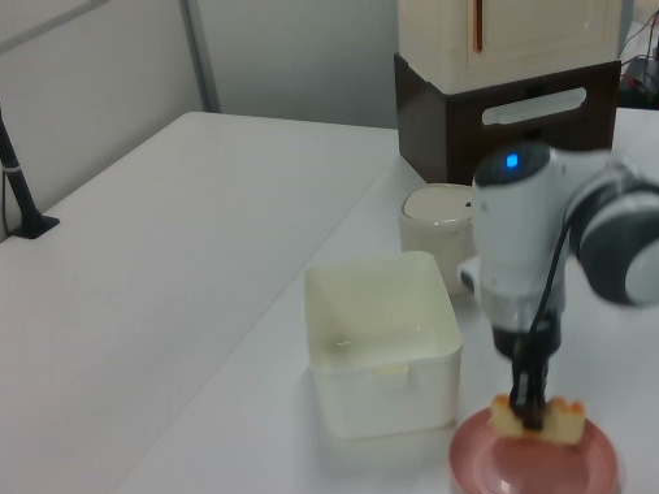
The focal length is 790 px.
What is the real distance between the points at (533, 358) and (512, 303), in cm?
8.3
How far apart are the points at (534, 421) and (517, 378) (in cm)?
6.0
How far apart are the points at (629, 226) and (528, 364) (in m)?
0.221
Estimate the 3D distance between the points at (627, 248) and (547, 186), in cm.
9.4
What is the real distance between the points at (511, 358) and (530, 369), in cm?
2.6
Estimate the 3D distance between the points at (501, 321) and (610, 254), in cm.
16.2
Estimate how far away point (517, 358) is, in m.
0.839
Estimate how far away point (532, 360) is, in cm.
83.7
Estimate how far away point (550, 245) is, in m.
0.746
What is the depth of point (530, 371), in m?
0.853
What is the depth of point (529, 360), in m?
0.838
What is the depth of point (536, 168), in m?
0.706
